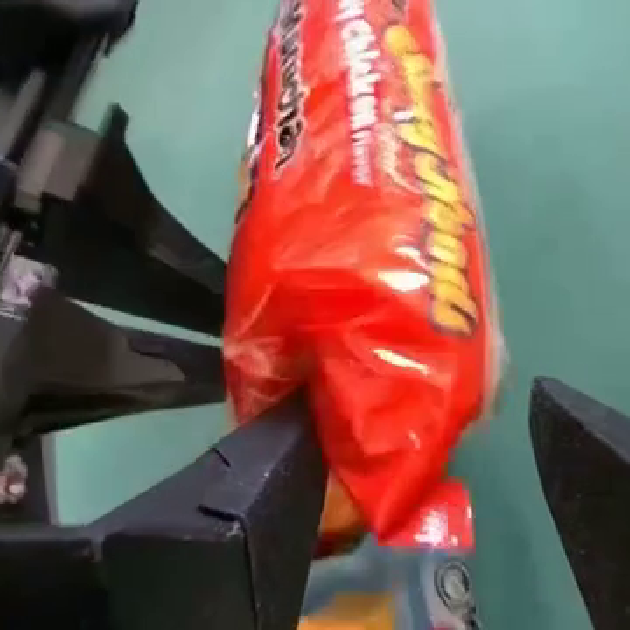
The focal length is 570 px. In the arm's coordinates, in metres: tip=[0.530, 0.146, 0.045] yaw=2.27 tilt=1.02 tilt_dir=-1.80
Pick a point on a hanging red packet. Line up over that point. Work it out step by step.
Hanging red packet: pixel (356, 279)
Spot straight below the gripper: (551, 440)
Offset right in the picture ≈ 0.012 m (measured in the arm's xy plane; from this camera angle, the point appears left of the landing spot)
Offset up in the picture ≈ 0.012 m
Picture right, in the arm's axes = (cos(yaw), sin(yaw)) = (cos(2.27), sin(2.27)) = (-0.644, 0.765)
Picture up, in the arm's axes = (-sin(yaw), cos(yaw)) = (-0.765, -0.644)
Move = offset right × picture right + offset up × picture up = 0.012 × (-0.644, 0.765) + 0.012 × (-0.765, -0.644) = (-0.017, 0.001) m
Goal = tip + move = (0.530, 0.146) + (-0.017, 0.001) = (0.513, 0.147) m
Distance to move = √((-0.017)² + 0.001²) = 0.017 m
Lined up before the move (within 0.02 m)? 0.017 < 0.02, so yes
